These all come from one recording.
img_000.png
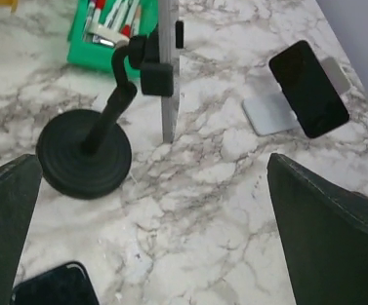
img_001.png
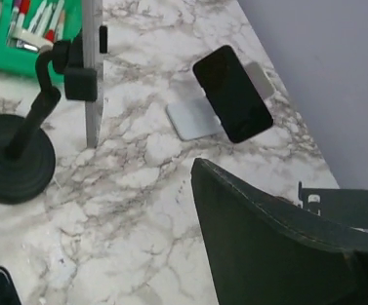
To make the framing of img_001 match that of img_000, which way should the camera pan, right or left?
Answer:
Left.
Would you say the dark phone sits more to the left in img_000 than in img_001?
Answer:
No.
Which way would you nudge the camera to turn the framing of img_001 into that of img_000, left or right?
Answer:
Left.
